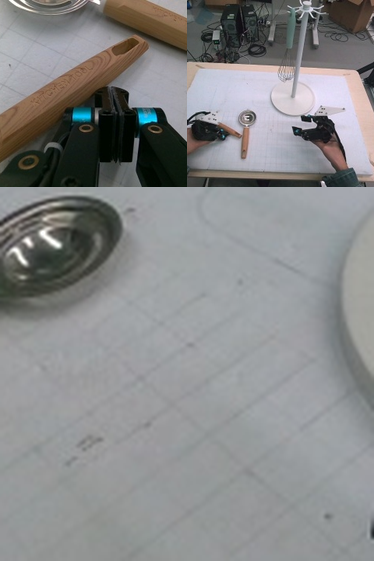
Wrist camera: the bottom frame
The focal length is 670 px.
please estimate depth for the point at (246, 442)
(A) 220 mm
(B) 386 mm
(A)
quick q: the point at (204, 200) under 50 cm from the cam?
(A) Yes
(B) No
(A)
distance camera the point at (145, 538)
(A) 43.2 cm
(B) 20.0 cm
(B)
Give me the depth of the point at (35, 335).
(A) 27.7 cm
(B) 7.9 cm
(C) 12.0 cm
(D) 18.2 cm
(A)
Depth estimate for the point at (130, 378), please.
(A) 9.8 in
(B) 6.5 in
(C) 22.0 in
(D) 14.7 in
(A)
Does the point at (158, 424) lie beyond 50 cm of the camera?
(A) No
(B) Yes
(A)
